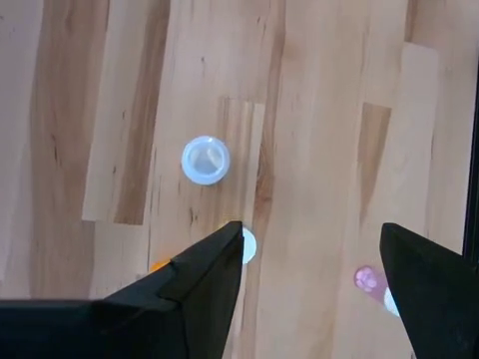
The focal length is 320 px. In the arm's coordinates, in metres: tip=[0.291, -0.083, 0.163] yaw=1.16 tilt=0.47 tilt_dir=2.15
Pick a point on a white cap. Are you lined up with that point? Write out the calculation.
White cap: at (206, 154)
Spot straight below the gripper: (248, 213)
Error right in the picture ≈ -0.036 m
Error up in the picture ≈ 0.042 m
Picture right, in the arm's axes = (cos(yaw), sin(yaw)) = (cos(1.16), sin(1.16)) = (0.399, 0.917)
Picture up, in the arm's axes = (-sin(yaw), cos(yaw)) = (-0.917, 0.399)
Move = error right * picture right + error up * picture up = -0.036 * (0.399, 0.917) + 0.042 * (-0.917, 0.399) = (-0.053, -0.016) m
New position = tip + move = (0.291, -0.083) + (-0.053, -0.016) = (0.238, -0.099) m
Distance to move = sqrt((-0.053)^2 + (-0.016)^2) = 0.055 m
Lined up (within 0.02 m)? 0.055 >= 0.02, so no
